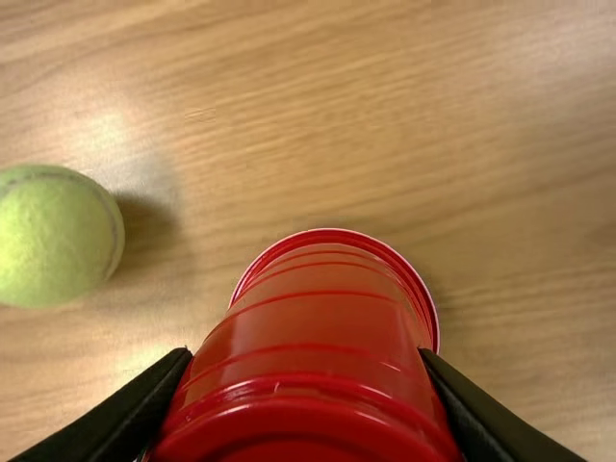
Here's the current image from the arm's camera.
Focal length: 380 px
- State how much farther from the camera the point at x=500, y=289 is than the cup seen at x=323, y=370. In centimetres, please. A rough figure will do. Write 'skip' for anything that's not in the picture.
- Just about 11 cm.
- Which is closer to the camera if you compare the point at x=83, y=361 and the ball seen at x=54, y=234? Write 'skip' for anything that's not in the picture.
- the ball seen at x=54, y=234
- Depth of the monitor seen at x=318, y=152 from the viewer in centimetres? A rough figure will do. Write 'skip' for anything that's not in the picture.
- skip
